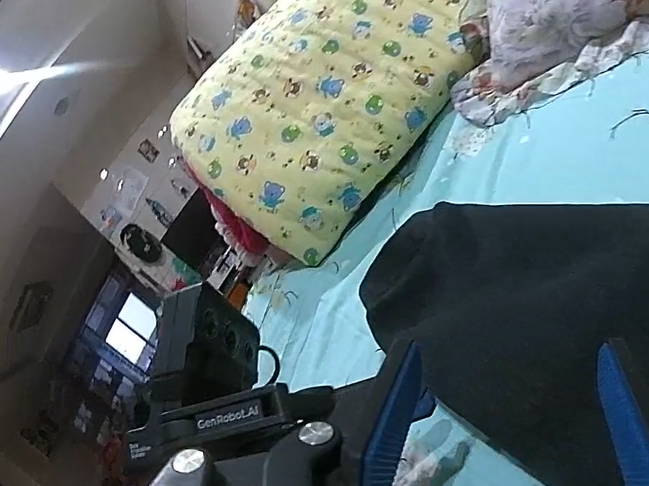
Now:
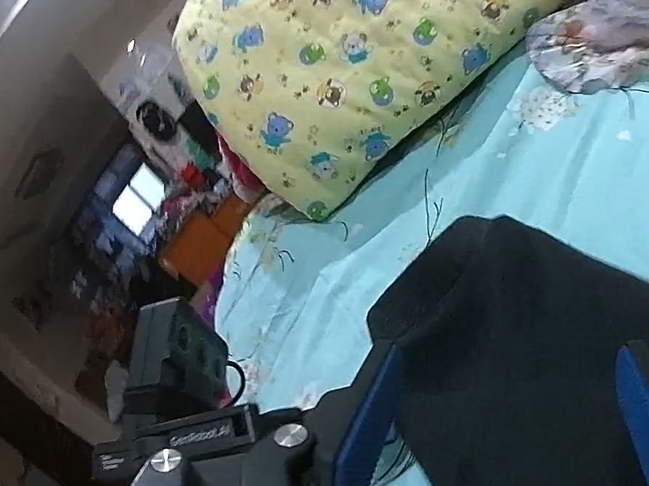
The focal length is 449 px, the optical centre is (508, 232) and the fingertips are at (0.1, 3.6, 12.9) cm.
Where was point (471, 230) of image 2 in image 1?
[423, 217]
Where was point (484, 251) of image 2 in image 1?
[434, 226]
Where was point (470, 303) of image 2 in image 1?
[429, 264]
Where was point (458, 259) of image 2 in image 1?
[416, 235]
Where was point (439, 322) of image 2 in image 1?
[408, 281]
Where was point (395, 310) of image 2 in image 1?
[375, 279]
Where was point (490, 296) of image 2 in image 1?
[442, 257]
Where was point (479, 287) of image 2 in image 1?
[432, 249]
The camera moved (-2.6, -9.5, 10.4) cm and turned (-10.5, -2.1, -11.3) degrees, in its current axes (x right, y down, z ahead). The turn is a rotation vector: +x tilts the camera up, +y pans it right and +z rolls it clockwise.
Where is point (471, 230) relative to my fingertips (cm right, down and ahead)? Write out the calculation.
Match in image 1: (423, 217)
Lens distortion: small
With the camera's turn undone = (423, 217) rotated by (10.5, 2.1, 11.3) degrees = (451, 119)
Parallax in y = 119 - 230 = -111 px
Pixels from centre = 119 - 232 = -113 px
Depth = (focal length * move down - pixels from centre * move ahead) / parallax = (449 * (-9.5) - (-113) * 10.4) / (-111) = (-4265.5 - (-1175.2)) / (-111) = -3090.3 / (-111) = 27.8 cm
Right of the camera = (x - centre x) * depth / focal length = (471 - 508) * 27.8 / 449 = -2.3 cm
Down from the camera = (y - centre y) * depth / focal length = (230 - 232) * 27.8 / 449 = -0.1 cm
Offset = (right, down, depth) - fingertips = (-2.3, -0.1, 27.8) - (0.1, 3.6, 12.9) = (-2.4, -3.7, 14.9) cm
Between the fingers? no
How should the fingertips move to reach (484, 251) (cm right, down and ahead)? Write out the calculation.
Match in image 1: (434, 226)
Lens distortion: small
With the camera's turn undone = (434, 226) rotated by (10.5, 2.1, 11.3) degrees = (460, 130)
Parallax in y = 130 - 251 = -121 px
Pixels from centre = 130 - 232 = -102 px
Depth = (focal length * move down - pixels from centre * move ahead) / parallax = (449 * (-9.5) - (-102) * 10.4) / (-121) = (-4265.5 - (-1060.8)) / (-121) = -3204.7 / (-121) = 26.5 cm
Right of the camera = (x - centre x) * depth / focal length = (484 - 508) * 26.5 / 449 = -1.4 cm
Down from the camera = (y - centre y) * depth / focal length = (251 - 232) * 26.5 / 449 = 1.1 cm
Offset = (right, down, depth) - fingertips = (-1.4, 1.1, 26.5) - (0.1, 3.6, 12.9) = (-1.5, -2.5, 13.6) cm
Between the fingers? no
